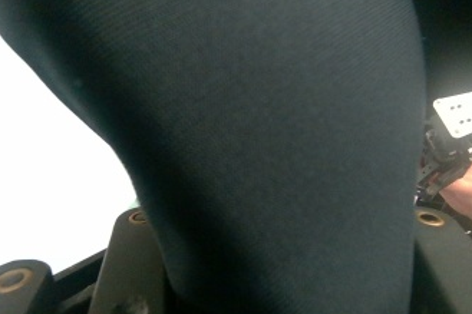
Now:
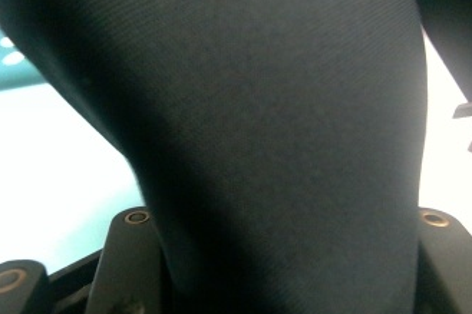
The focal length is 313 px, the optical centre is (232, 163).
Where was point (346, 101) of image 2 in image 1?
moved
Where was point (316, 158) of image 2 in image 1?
moved
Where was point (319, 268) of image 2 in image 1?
moved
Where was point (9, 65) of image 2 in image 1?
out of view
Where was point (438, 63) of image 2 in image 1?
hidden
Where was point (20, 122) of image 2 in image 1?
out of view
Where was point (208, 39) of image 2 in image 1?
moved
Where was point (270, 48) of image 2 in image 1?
moved
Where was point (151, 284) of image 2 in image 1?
on the gripper
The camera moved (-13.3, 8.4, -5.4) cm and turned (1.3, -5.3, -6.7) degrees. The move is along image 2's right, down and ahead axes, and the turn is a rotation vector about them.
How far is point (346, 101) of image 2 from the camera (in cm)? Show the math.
Match in image 1: it moved, so can't triangulate
Depth by eye: about 4.7 cm
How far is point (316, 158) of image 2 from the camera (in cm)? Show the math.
Match in image 1: it moved, so can't triangulate
Depth by eye: about 4.7 cm
